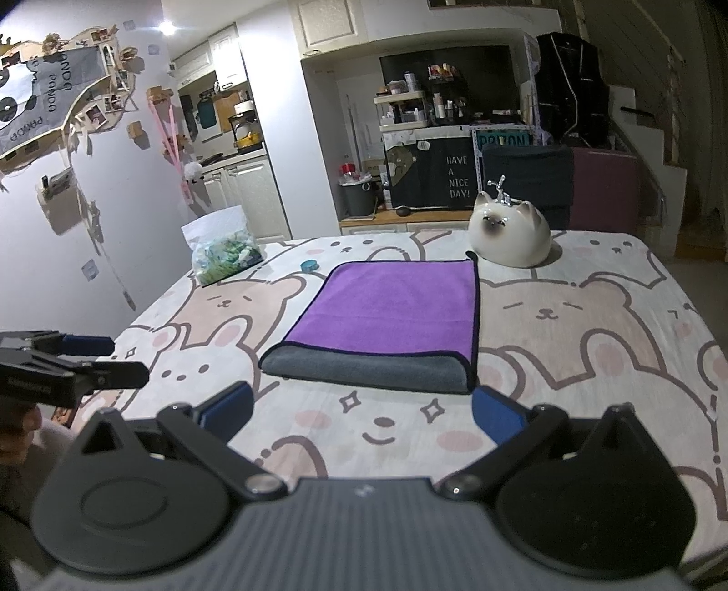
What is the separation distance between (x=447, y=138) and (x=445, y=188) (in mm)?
354

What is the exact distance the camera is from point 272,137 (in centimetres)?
217.2

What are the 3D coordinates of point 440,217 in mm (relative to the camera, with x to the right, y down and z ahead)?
(524, -633, 2221)

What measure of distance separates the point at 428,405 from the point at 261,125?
242.0cm

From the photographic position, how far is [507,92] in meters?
1.873

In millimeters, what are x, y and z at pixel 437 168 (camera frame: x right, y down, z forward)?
(498, -949, 2095)

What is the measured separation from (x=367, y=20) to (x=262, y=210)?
1688 mm

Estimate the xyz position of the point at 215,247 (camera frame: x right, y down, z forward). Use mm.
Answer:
(-367, -156, 776)

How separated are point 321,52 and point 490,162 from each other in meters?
1.440

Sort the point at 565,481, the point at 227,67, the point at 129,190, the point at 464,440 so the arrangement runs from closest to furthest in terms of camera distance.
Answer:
the point at 565,481, the point at 464,440, the point at 129,190, the point at 227,67

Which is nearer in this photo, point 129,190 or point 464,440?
point 464,440

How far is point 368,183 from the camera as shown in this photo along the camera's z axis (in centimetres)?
235.1

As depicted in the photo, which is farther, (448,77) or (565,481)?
(448,77)

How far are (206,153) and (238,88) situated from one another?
2.971 feet

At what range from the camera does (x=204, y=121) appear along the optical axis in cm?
270.7

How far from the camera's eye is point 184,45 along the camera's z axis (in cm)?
180.4

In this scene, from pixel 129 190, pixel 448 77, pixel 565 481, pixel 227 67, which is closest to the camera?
pixel 565 481

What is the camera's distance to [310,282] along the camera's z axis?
0.683 meters

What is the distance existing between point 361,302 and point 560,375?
34.2cm

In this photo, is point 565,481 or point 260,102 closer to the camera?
point 565,481

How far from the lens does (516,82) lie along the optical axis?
1.805 metres

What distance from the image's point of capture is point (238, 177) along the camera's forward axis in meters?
2.468

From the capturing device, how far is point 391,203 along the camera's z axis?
7.869 feet
